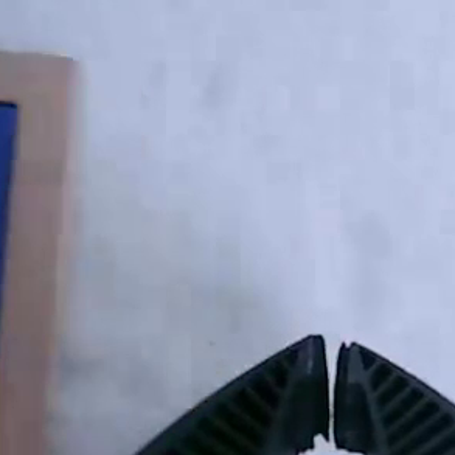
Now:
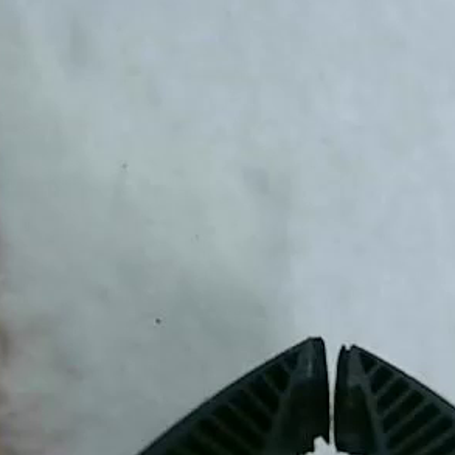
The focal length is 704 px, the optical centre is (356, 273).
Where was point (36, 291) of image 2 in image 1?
[102, 320]
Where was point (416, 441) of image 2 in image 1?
on the gripper
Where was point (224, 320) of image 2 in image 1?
hidden
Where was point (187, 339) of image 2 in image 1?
hidden
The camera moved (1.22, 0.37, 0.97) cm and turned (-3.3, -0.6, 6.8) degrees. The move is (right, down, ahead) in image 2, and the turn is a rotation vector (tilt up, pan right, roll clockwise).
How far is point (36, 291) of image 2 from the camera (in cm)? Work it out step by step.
In image 1: (102, 320)
Lens distortion: small
With the camera's turn undone = (102, 320) rotated by (3.3, 0.6, -6.8) degrees = (116, 308)
Disparity in x = 116 − 36 = 80 px
Pixels from centre = 116 − 356 = -240 px
Depth = (focal length × move right − pixels from centre × move ahead) / disparity = (704 × 1.22 − (-240) × 0.97) / 80 = (858.88 − (-232.8)) / 80 = 1091.68 / 80 = 13.6 cm
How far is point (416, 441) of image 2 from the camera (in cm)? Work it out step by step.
In image 1: it moves with the camera, so can't triangulate
Depth by eye ≈ 10.4 cm
